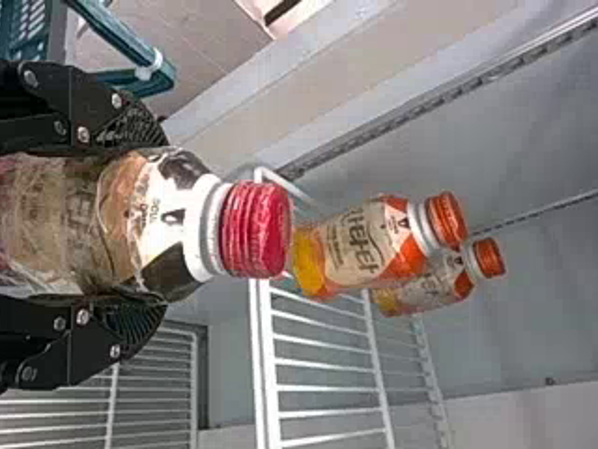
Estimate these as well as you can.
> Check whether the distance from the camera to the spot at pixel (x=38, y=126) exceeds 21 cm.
no
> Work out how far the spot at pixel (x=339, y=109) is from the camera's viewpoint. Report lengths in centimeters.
Somewhere near 30.4 cm.
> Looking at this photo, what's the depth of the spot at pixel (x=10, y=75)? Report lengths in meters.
About 0.109 m from the camera.
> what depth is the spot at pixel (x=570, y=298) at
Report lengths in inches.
It's roughly 18.5 in from the lens.
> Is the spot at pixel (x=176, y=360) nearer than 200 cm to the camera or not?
yes
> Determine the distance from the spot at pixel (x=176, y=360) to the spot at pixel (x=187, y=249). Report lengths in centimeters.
About 69.7 cm apart.
